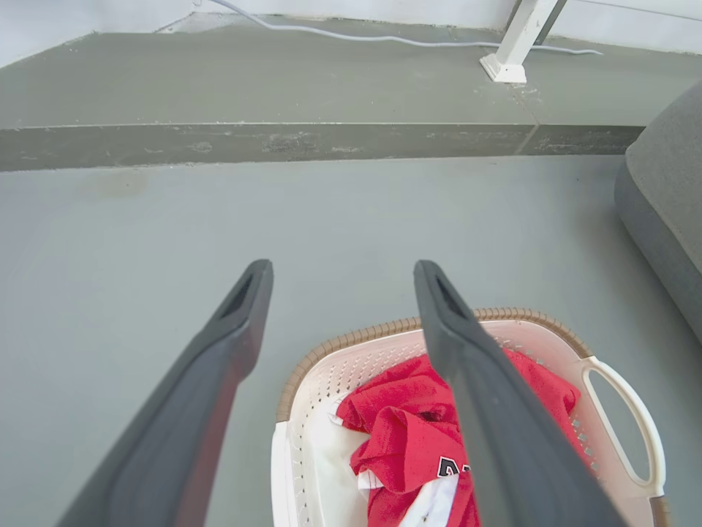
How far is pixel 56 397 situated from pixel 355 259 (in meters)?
0.37

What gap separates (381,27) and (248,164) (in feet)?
1.37

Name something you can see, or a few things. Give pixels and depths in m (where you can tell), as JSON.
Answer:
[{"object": "thin cable", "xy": [376, 38]}, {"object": "low concrete step", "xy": [228, 138], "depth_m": 0.507}, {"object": "basket", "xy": [376, 334], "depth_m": 0.308}]

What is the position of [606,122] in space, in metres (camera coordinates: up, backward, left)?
(0.254, -0.652, -0.460)

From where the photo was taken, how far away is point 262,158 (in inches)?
21.57

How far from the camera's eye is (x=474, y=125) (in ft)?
1.92

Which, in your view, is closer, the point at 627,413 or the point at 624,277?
the point at 627,413

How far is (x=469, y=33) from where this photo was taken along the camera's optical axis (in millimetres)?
753

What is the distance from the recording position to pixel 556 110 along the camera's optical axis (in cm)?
64.4

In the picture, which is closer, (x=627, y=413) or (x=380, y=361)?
(x=380, y=361)

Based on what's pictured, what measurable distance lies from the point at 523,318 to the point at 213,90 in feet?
1.68

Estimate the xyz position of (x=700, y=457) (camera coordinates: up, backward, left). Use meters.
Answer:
(-0.236, -0.439, -0.423)

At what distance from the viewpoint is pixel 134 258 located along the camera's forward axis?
0.44 meters

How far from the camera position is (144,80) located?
50.6 cm

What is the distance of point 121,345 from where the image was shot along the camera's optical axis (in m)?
0.39

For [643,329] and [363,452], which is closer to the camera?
[363,452]

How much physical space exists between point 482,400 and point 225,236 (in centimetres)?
45.6

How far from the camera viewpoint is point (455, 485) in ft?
1.00
